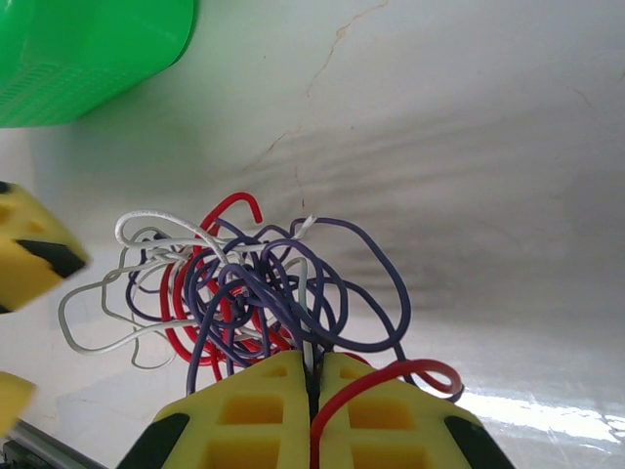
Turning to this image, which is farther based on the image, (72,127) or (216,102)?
(72,127)

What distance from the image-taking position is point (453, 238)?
140mm

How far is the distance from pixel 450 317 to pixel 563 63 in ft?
0.30

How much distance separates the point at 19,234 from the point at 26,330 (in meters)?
0.39

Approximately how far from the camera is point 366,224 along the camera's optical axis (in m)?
0.16

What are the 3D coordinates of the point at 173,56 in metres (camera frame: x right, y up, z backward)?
(-0.079, 0.103, -0.220)

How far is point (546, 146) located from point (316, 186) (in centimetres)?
9.1

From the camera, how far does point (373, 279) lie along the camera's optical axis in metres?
0.16

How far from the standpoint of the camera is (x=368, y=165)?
0.16 meters

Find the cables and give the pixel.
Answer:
[254, 293]

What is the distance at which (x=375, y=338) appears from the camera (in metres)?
0.16

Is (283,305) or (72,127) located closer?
(283,305)

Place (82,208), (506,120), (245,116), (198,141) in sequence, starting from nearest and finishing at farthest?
(506,120) → (245,116) → (198,141) → (82,208)

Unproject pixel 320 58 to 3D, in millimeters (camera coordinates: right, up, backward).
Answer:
(4, 78, -169)

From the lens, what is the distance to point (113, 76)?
219 mm

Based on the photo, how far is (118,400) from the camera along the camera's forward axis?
1.009 ft

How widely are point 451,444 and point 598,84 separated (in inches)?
4.47

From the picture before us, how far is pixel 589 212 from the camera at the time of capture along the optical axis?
115mm
